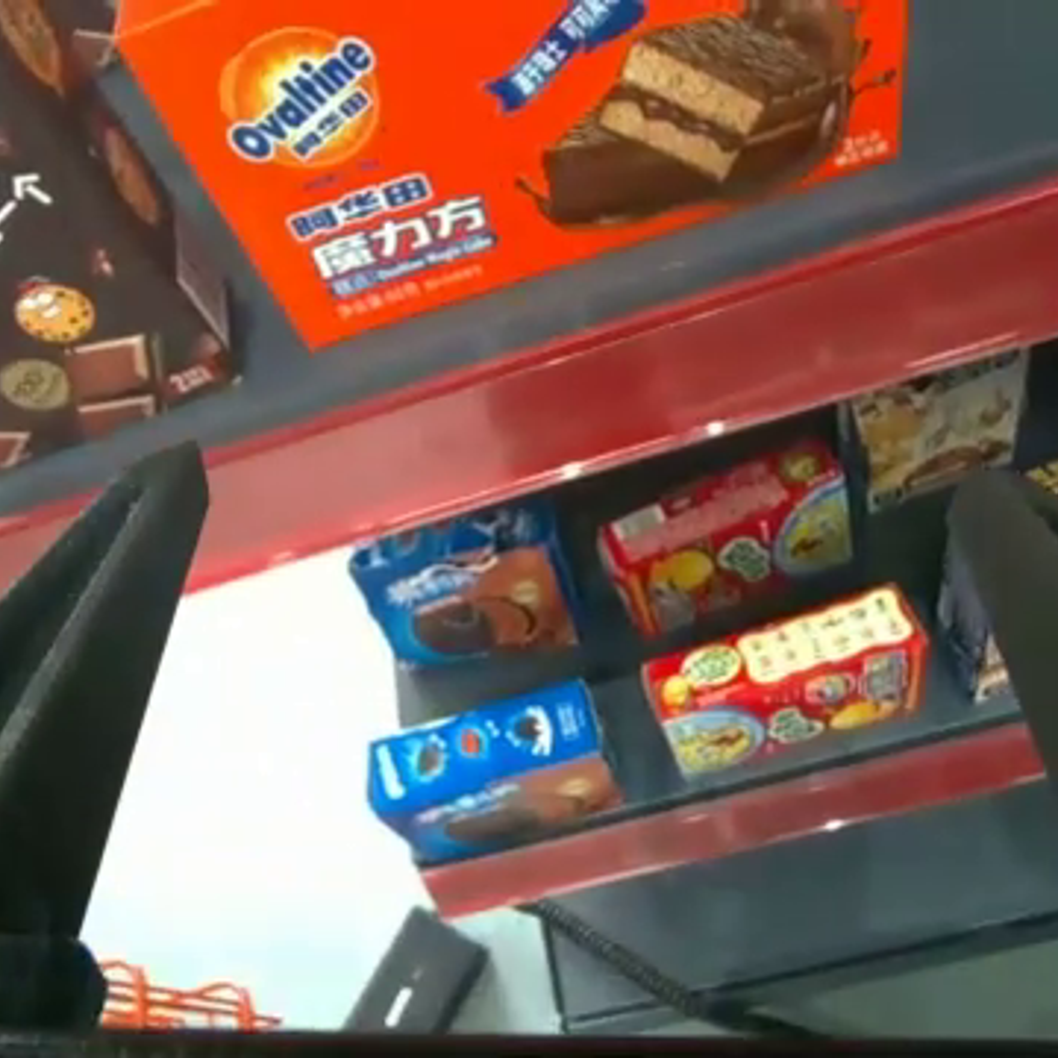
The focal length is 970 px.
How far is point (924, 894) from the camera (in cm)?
89.3
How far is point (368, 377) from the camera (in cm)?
27.0
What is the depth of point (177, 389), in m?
0.278
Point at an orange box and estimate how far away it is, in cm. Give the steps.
Pixel: (439, 148)
Opposite edges: (198, 173), (847, 173)
Apparent span = 847 - 198 = 649 px
Actual span ~ 16.7 cm
Depth = focal length * actual span / apparent span = 970 * 16.7 / 649 = 25.0 cm
